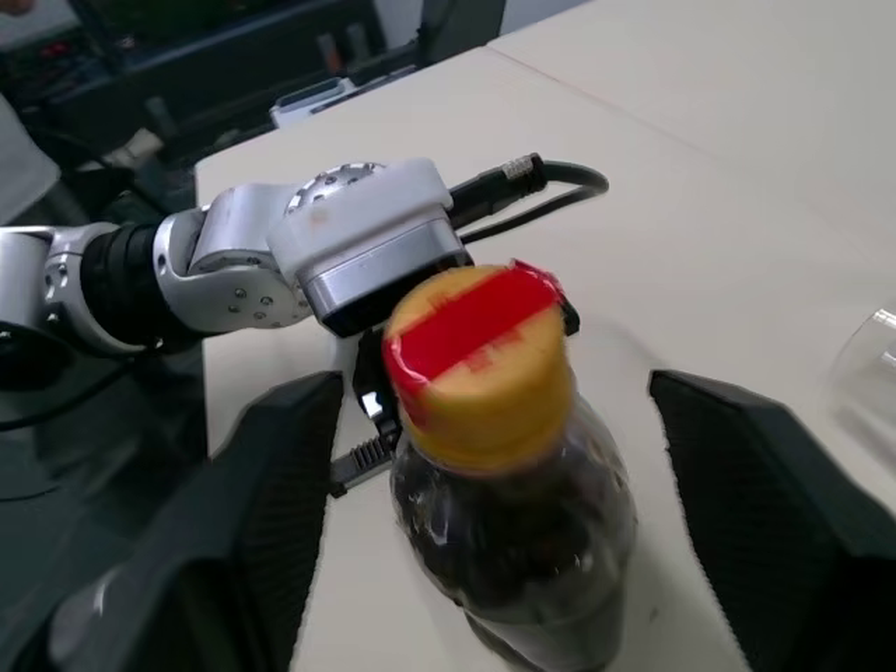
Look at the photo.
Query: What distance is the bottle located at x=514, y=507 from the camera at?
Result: 10.1 cm
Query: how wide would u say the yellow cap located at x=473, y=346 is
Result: 2.6 cm
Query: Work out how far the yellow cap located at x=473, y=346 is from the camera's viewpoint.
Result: 8.3 cm
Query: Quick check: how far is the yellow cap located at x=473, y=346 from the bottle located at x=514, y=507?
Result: 3.6 cm
